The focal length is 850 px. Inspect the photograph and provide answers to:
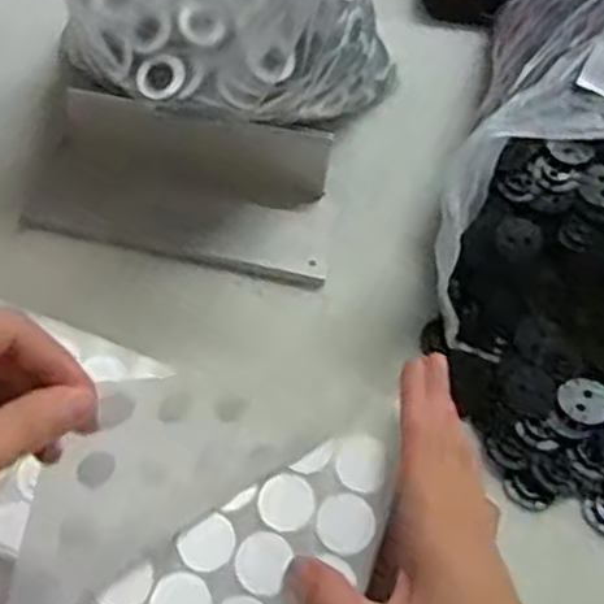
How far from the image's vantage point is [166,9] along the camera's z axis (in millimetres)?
454

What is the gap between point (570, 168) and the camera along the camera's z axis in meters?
0.502

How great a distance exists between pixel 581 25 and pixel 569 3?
4.0 centimetres

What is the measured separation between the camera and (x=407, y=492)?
1.309 ft

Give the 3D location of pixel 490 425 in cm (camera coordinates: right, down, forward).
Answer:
(10.0, 6.3, 48.7)

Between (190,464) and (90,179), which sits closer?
(190,464)

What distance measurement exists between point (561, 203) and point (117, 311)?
0.886 ft

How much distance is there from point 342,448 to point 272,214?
0.569ft

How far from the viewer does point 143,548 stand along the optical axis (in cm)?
39.9

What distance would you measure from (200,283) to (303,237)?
0.234ft

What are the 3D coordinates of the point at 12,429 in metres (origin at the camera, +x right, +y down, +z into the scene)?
(-0.107, 0.046, 0.315)

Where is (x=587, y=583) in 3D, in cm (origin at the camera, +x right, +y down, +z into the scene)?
(13.7, 13.3, 45.5)

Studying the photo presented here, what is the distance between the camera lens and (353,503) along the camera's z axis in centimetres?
41.8

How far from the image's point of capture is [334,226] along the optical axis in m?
0.548

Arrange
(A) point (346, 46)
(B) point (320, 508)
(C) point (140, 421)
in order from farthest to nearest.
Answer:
1. (A) point (346, 46)
2. (B) point (320, 508)
3. (C) point (140, 421)

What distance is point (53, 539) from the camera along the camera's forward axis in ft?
1.198

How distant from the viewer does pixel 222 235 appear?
1.779 ft

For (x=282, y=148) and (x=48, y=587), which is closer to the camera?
(x=48, y=587)

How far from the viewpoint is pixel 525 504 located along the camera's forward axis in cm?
47.3

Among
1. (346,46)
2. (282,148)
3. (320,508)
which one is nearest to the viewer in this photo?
(320,508)

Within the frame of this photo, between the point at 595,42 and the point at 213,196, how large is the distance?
0.250 m

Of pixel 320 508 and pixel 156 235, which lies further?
pixel 156 235

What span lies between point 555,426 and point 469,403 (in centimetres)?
4.5
